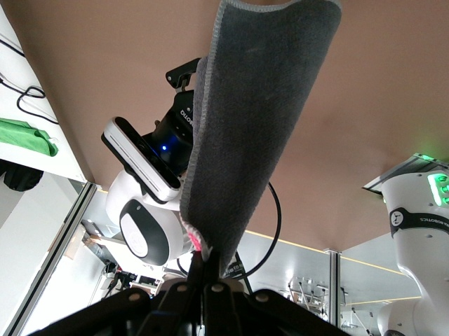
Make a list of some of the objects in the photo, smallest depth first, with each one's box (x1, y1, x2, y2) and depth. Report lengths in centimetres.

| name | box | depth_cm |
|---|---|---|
| black object | [120, 199, 170, 266] | 38.2 |
| black object | [389, 207, 449, 237] | 62.0 |
| black object | [0, 78, 59, 125] | 72.6 |
| green cloth | [0, 118, 58, 157] | 89.3 |

